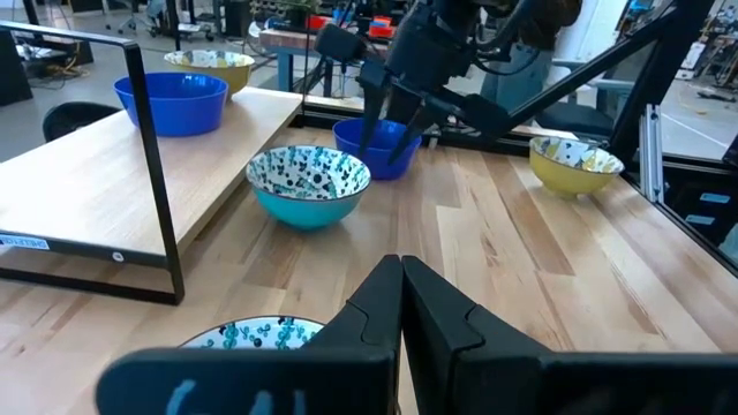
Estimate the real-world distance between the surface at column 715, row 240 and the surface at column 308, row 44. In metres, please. Somewhere around 1.45 metres.
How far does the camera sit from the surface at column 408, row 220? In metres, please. The depth is 0.41 metres.
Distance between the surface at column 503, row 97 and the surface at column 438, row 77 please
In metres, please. They're about 1.59 metres apart.
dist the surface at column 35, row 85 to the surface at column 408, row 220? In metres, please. Around 3.89 metres, point to point.
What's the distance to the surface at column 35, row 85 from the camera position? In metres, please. Maybe 2.98 metres.
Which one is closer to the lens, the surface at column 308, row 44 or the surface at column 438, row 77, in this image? The surface at column 438, row 77, it seems.
